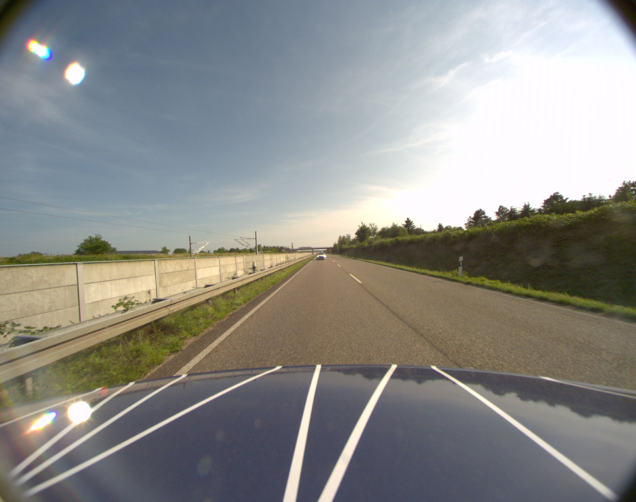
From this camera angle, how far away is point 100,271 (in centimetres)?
1202

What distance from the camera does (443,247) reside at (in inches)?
808

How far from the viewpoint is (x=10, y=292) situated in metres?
8.52

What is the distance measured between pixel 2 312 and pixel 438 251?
84.8 feet

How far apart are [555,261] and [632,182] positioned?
65658 millimetres

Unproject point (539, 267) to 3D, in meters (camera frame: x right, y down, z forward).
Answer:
(9.88, 0.61, 10.01)

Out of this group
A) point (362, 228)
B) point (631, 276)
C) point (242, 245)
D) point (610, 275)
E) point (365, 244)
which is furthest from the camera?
point (362, 228)

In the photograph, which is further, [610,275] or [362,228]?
[362,228]

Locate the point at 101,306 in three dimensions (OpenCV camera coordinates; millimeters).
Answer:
(-11620, 2843, 11925)

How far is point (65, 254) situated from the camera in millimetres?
33954

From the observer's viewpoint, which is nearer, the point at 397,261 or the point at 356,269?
the point at 356,269

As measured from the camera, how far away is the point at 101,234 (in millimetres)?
55017

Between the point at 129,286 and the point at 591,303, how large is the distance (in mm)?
21245

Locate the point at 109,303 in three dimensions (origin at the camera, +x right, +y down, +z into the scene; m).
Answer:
(-11.62, 2.79, 12.39)

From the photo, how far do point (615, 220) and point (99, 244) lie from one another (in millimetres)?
79577

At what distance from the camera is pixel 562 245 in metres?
10.2

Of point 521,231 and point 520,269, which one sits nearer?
point 520,269

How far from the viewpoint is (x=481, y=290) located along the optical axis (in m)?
8.21

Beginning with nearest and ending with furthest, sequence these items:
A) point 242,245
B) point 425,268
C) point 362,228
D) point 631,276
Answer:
point 631,276, point 425,268, point 242,245, point 362,228

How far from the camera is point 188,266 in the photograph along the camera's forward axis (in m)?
19.9

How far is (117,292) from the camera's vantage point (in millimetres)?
12890

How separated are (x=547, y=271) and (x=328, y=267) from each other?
55.0ft

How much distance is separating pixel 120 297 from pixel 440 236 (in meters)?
23.9
